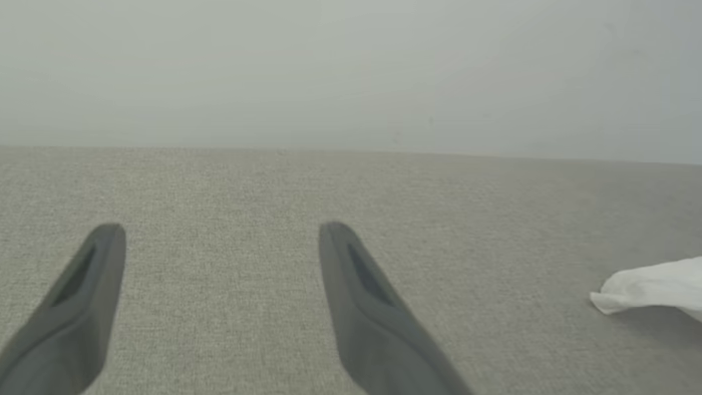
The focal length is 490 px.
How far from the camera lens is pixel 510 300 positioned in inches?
11.87

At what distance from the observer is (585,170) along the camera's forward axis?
1.630 ft

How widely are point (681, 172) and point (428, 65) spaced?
0.878 feet

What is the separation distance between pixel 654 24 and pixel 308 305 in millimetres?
601

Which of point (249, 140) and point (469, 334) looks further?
point (249, 140)

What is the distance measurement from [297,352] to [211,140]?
0.393 m

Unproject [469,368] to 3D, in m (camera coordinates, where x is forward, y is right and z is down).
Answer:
(0.251, 0.055, 0.082)

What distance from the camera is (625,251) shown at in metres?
0.372

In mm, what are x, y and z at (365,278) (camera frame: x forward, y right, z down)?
(90, 2, 14)

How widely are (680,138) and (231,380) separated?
763 mm

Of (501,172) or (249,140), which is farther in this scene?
(249,140)

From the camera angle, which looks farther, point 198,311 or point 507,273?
point 507,273

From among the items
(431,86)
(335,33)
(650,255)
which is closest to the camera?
(650,255)

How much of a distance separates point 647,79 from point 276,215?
0.574m

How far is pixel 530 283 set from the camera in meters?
0.319

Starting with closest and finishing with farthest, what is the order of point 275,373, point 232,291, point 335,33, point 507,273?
point 275,373
point 232,291
point 507,273
point 335,33

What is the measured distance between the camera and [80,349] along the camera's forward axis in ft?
0.232

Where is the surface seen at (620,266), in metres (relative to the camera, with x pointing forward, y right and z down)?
(0.355, 0.168, 0.044)

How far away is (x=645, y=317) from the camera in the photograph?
0.314 metres

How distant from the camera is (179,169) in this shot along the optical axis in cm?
36.8

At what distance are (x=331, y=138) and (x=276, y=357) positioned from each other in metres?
0.416

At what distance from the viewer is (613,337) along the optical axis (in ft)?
0.964

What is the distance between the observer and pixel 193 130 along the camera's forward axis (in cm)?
55.8
